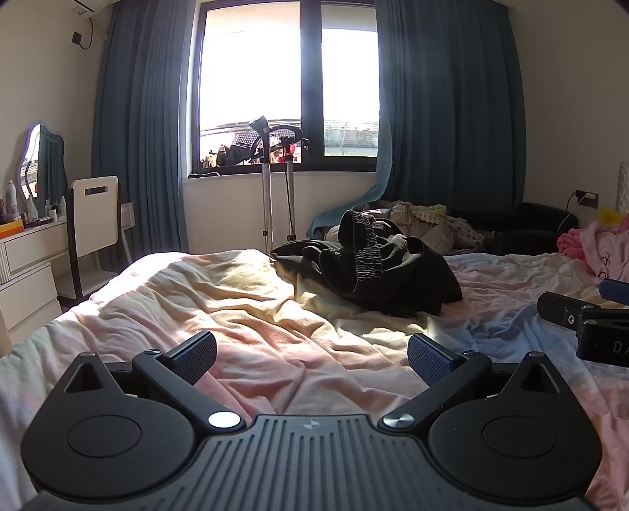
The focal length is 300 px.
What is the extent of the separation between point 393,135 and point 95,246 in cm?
168.8

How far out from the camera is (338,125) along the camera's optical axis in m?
1.83

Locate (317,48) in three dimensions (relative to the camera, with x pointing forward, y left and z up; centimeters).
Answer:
(165.4, -2.3, 139.7)

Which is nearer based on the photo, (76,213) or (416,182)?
(76,213)

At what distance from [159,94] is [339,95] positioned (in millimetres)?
1175

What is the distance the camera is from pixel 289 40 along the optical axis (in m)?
1.66

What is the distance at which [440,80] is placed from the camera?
1544 millimetres

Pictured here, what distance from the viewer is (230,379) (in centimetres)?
31.0

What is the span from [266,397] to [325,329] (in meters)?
0.16

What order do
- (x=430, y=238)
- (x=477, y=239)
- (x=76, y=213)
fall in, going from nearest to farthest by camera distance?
1. (x=76, y=213)
2. (x=430, y=238)
3. (x=477, y=239)

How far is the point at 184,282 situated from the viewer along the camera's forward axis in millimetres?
533

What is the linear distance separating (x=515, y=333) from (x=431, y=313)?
0.16m

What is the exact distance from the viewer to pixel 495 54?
147.3 cm

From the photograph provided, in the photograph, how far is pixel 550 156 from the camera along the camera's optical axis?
144.0 centimetres

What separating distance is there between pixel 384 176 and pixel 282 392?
153.6 centimetres

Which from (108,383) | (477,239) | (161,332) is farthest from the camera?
(477,239)

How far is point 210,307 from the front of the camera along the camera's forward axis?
0.48 m

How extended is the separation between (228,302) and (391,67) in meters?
1.73

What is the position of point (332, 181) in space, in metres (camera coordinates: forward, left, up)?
(1.787, -0.109, 0.452)

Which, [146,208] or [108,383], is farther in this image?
[146,208]

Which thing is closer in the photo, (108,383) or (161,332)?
(108,383)

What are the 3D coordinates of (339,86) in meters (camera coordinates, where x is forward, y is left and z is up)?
(1.754, -0.171, 1.130)

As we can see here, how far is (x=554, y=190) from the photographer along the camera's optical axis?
4.768ft
